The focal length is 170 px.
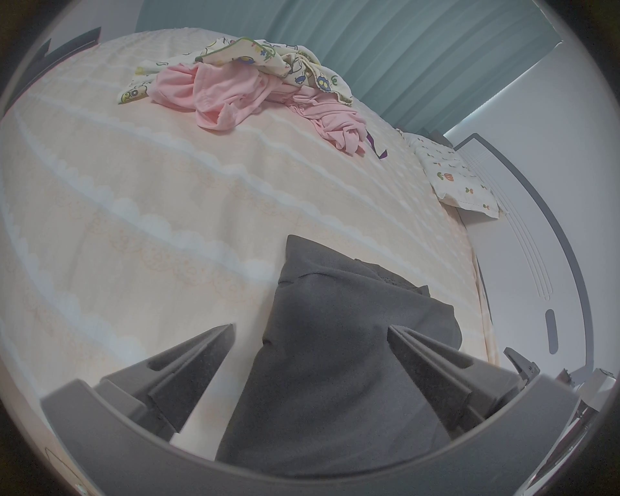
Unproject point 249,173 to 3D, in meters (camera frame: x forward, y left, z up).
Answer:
(0.148, 0.058, 0.071)

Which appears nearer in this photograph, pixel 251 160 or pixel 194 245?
pixel 194 245

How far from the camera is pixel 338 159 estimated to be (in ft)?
0.82

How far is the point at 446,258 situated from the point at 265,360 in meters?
0.47

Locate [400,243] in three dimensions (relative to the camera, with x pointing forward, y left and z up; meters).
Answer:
(0.241, -0.141, 0.007)

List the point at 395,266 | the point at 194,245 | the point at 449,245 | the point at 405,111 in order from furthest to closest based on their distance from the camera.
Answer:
the point at 405,111 → the point at 449,245 → the point at 395,266 → the point at 194,245

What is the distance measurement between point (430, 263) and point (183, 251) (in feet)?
1.23

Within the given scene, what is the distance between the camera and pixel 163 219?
0.09 meters

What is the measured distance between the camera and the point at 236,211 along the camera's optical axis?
4.98 inches

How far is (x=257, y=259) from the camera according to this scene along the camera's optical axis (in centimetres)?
12.1

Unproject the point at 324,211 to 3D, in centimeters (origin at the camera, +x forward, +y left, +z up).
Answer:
(17.9, -1.6, 3.9)

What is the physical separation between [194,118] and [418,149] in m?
0.99

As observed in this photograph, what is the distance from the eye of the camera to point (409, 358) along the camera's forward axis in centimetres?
6.7

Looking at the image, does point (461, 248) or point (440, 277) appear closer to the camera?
point (440, 277)

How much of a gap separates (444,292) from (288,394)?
1.153ft

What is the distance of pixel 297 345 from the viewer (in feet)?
0.26

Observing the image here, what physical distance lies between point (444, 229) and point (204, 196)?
0.61 meters

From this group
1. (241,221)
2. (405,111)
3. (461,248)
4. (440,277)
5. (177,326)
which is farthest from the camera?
(405,111)

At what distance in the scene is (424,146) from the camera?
736 millimetres

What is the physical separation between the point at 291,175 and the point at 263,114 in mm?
132

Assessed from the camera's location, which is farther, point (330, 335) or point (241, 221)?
point (241, 221)

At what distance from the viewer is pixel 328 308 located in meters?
0.10

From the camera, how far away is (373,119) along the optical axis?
646 millimetres
